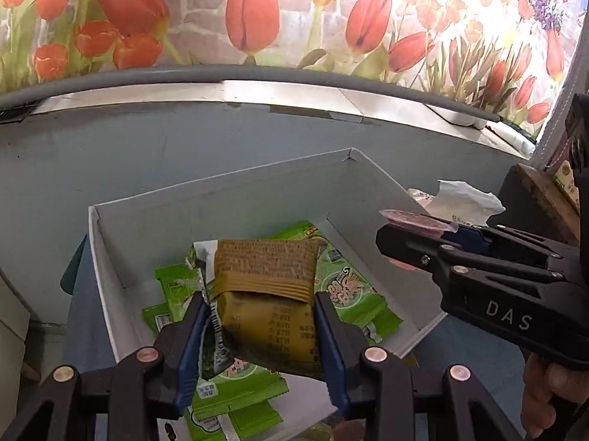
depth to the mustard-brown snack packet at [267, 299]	10.2 cm
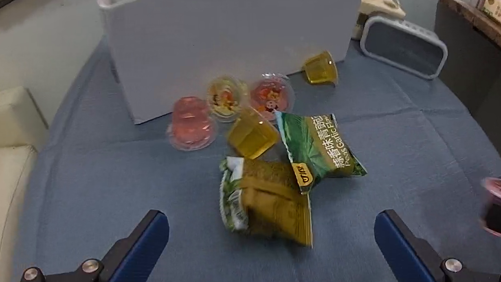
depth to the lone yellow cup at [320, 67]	27.3 cm
